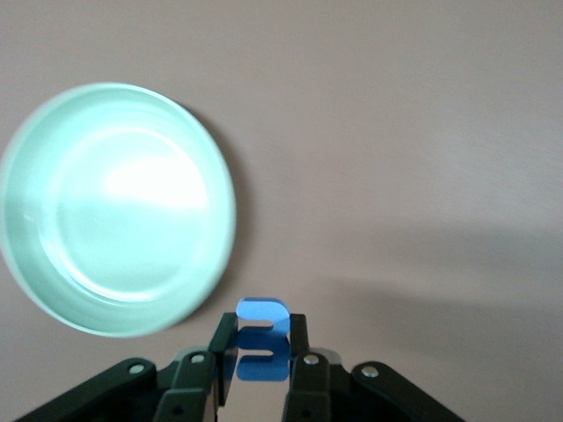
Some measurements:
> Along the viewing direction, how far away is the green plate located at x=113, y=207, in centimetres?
Close to 29.0 cm.
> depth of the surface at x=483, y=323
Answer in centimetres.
About 26.2 cm.
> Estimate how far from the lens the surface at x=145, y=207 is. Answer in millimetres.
The depth is 286 mm.
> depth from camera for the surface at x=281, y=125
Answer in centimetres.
27.5 cm from the camera.
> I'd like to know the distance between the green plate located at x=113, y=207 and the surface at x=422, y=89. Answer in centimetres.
The distance is about 27.0 cm.
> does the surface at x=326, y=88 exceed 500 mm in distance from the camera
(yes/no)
No.
